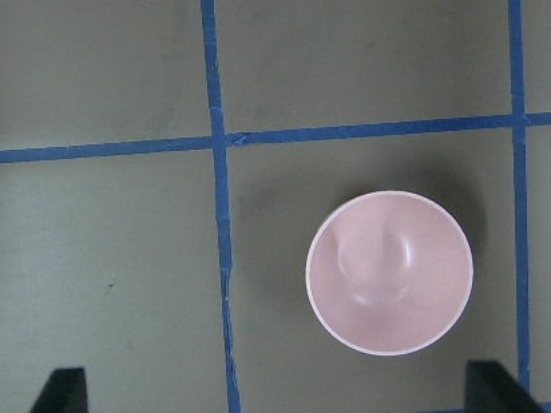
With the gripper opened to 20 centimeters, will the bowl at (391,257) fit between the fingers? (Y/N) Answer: Y
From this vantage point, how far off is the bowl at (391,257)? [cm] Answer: 48.1
